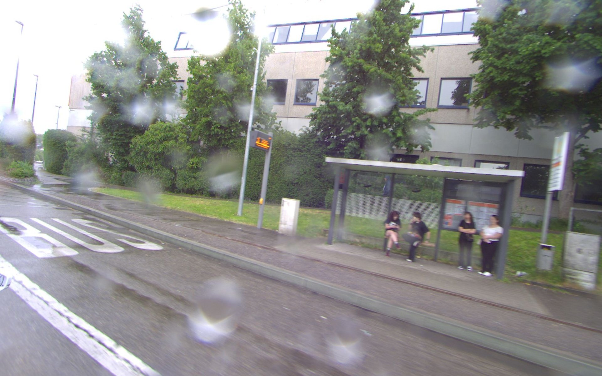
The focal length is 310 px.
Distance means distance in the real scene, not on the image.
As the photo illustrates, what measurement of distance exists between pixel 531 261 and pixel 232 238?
25.9 ft

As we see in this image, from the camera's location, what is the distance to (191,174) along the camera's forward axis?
65.0ft

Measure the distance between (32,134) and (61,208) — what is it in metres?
12.0

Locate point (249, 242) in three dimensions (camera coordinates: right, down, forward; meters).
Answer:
(-1.42, 1.19, 8.37)

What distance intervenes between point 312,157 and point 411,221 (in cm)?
886

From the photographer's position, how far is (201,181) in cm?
1929

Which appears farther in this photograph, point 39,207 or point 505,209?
point 39,207

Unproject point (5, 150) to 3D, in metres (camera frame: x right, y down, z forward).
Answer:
(-17.03, -2.53, 17.72)

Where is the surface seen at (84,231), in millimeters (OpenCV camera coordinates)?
(-5106, 792, 7256)

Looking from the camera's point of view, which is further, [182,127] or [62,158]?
[62,158]

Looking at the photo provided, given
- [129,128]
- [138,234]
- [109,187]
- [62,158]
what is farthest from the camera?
[62,158]

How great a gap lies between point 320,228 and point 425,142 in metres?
9.04

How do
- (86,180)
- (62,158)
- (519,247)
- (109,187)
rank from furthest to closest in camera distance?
1. (62,158)
2. (86,180)
3. (109,187)
4. (519,247)

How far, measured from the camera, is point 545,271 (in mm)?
7604

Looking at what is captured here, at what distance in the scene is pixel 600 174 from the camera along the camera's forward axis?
13.6 m

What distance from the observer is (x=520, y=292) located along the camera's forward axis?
671 cm

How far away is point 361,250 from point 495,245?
11.3ft

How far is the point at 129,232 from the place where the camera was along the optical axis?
815 cm

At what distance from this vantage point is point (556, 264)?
7.63m

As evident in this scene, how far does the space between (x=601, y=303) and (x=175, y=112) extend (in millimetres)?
23236

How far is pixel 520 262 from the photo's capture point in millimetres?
8839

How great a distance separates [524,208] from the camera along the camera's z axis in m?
17.1

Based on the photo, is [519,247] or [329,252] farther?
[519,247]
